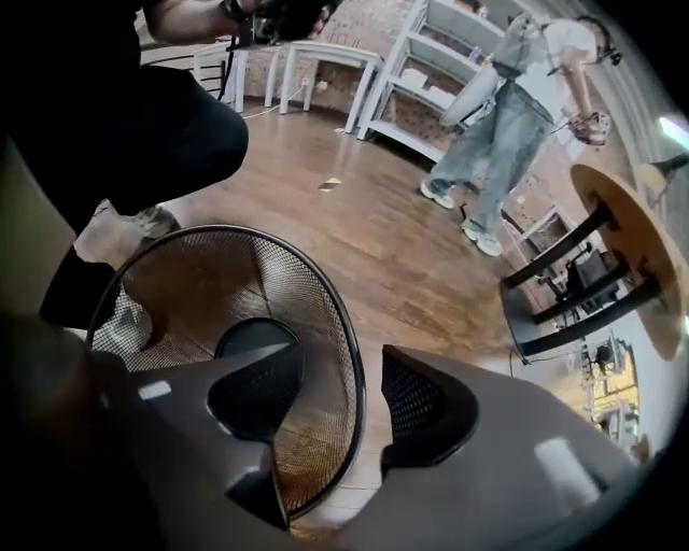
Input: Let me know the depth of the surface at (438, 168).
Output: 0.787 meters
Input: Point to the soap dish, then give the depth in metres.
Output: I don't see the soap dish anywhere in the frame.
Input: From the camera's point of view, is the surface at (221, 342) or the surface at (371, 379) farther away?
Output: the surface at (371, 379)
Input: Can you see the wood floor? Answer yes or no.
Output: yes
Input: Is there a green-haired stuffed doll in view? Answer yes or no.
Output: no
